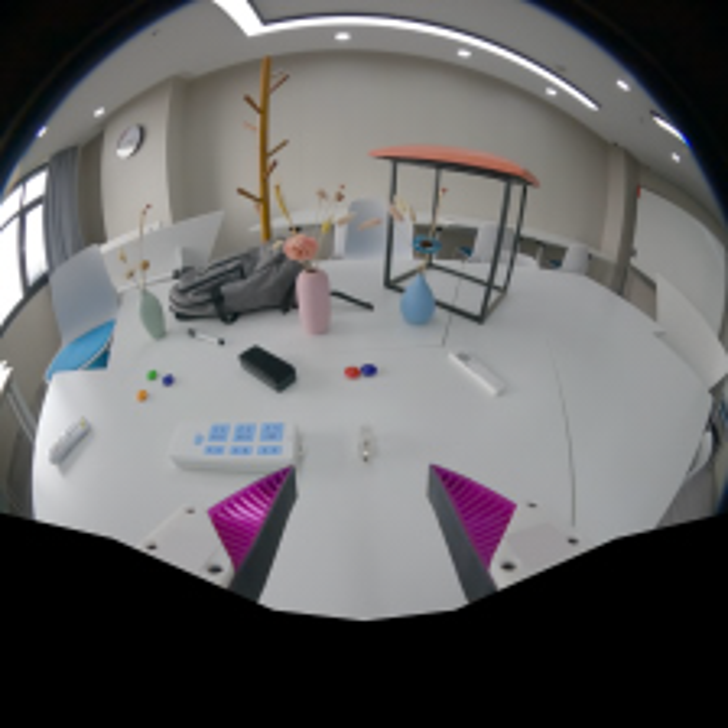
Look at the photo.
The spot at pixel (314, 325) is 0.028 metres above the tabletop.
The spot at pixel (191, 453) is 0.032 metres above the tabletop.
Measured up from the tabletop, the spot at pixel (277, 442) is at 0.034 metres.
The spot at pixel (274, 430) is 0.034 metres above the tabletop.
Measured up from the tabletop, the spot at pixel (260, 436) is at 0.033 metres.
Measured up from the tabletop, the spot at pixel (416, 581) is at 0.000 metres.
